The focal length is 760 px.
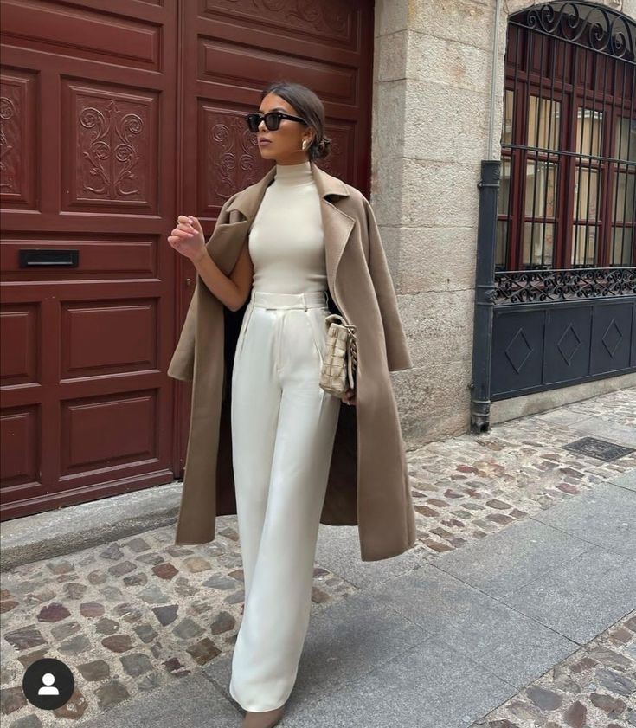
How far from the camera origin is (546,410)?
23.2ft

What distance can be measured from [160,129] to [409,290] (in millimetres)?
2158

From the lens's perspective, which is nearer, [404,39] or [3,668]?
[3,668]

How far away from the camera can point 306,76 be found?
503 centimetres

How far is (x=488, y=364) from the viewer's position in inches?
242

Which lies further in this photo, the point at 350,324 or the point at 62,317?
the point at 62,317

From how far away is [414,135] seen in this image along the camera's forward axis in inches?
212

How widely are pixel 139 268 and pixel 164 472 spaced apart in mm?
1238

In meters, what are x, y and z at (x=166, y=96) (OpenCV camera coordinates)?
(-0.87, -1.53, 4.32)

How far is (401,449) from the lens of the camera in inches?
104

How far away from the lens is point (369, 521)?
2.61 metres

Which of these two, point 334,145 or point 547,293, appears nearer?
point 334,145

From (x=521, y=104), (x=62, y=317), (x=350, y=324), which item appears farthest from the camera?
(x=521, y=104)

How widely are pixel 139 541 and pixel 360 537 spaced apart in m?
1.90

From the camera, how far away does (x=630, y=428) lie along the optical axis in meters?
6.55

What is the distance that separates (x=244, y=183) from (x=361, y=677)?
3.07 m

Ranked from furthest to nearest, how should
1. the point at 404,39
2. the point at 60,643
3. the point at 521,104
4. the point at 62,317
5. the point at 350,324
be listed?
1. the point at 521,104
2. the point at 404,39
3. the point at 62,317
4. the point at 60,643
5. the point at 350,324

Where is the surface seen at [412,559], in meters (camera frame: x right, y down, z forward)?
(0.49, 1.01, 3.90)

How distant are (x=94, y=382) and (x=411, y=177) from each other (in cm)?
268

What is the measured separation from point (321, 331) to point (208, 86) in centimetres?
255

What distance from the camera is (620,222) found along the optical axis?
809 centimetres

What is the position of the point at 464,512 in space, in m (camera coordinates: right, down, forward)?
(0.89, 0.90, 4.57)

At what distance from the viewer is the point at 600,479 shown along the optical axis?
5215 mm
